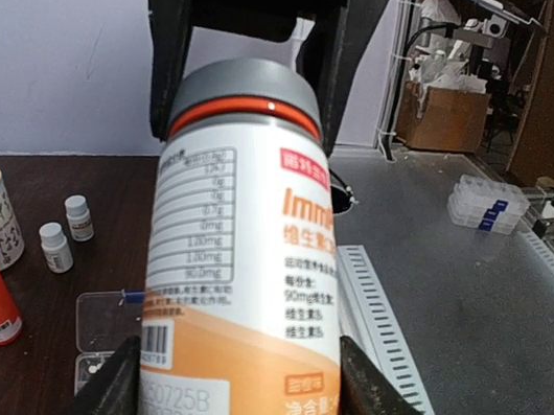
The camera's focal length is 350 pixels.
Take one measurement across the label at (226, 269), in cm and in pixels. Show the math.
Real size ≈ 4.5 cm
Endpoints: (147, 269), (335, 269)
Size in pixels = 335 − 147 = 188 px
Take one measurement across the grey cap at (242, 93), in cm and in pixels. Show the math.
Real size ≈ 4.1 cm
Endpoints: (178, 91), (315, 97)
Size in pixels = √((315 − 178)² + (97 − 91)²) = 137 px
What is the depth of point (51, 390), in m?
0.260
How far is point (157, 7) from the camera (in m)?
0.107
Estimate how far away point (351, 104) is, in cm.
71.4
